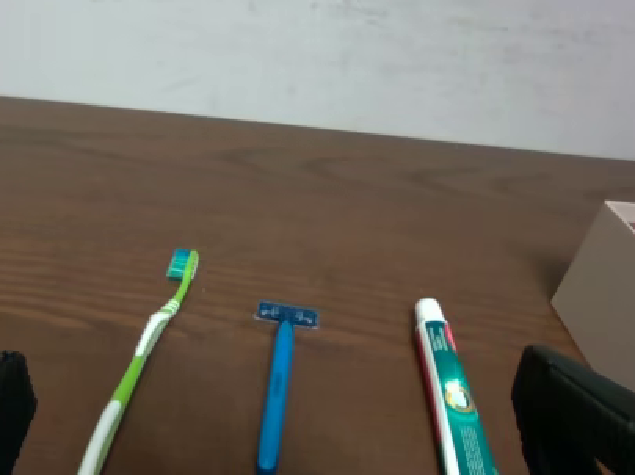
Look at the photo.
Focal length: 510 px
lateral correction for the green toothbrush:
left: 6 cm
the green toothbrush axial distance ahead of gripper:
23 cm
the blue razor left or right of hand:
right
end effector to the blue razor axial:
20 cm
